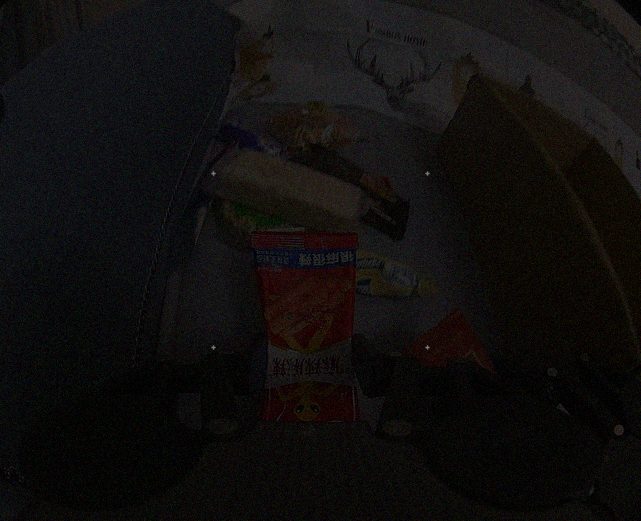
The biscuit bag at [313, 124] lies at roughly 27.9 cm from the camera.
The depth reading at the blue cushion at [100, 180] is 11.9 cm.
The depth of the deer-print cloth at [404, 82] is 44.7 cm.
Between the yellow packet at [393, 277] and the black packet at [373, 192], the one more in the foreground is the yellow packet.
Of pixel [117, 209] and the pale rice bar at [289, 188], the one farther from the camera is the pale rice bar at [289, 188].
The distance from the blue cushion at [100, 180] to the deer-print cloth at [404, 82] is 52.0 cm.
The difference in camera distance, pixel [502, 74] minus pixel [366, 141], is 13.7 cm.
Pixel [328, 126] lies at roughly 28.0 cm from the camera.
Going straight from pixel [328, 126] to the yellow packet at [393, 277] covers 16.9 cm.
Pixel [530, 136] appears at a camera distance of 19.2 cm.
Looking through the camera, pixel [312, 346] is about 14.5 cm away.
